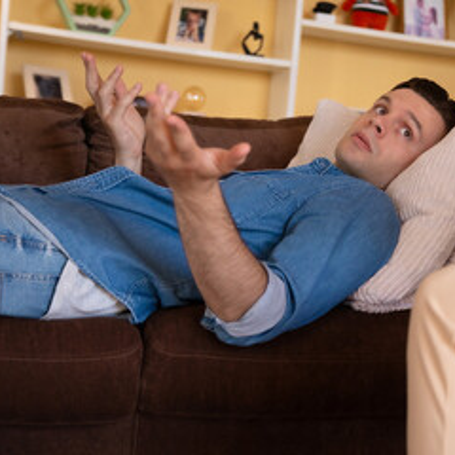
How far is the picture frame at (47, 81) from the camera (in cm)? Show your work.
Edges: (23, 81), (69, 85)
True span ≈ 18.5 cm
Apparent span = sqrt((69 - 23)^2 + (85 - 81)^2) = 46 px
Focal length ≈ 1020 px
Distance = focal length * true span / apparent span = 1020 * 18.5 / 46 = 410.2 cm
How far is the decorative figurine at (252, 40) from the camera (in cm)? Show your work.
Edges: (256, 21), (250, 55)
True span ≈ 14.8 cm
Apparent span = sqrt((256 - 250)^2 + (55 - 21)^2) = 35 px
Distance = focal length * true span / apparent span = 1020 * 14.8 / 35 = 431.3 cm
